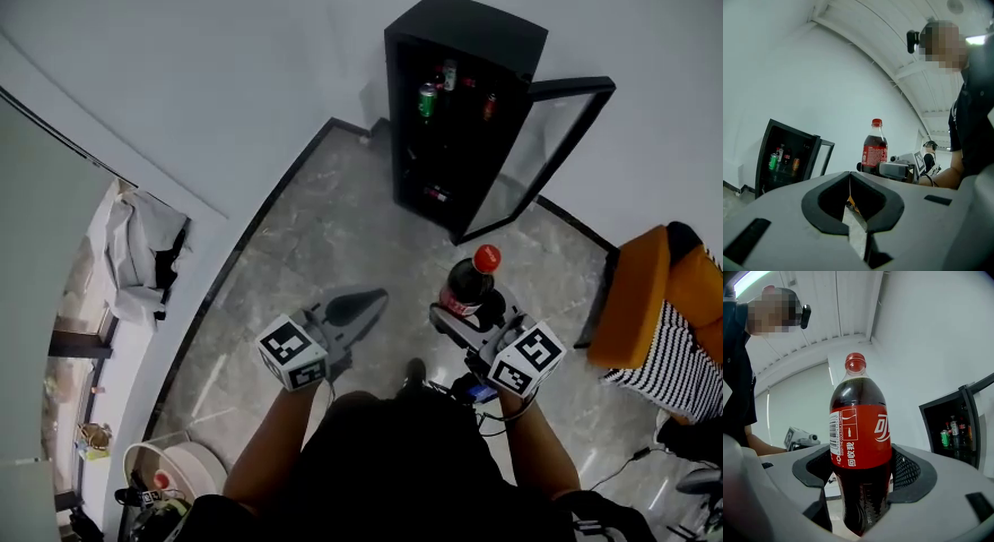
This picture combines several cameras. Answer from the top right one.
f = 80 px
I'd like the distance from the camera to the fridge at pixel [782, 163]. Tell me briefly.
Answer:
I'd say 23.6 in.
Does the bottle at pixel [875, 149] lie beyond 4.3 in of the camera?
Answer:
yes
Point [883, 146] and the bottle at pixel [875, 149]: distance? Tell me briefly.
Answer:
Best guess: 0.8 in.
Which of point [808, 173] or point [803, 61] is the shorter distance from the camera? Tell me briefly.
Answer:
Point [808, 173], by the look of it.
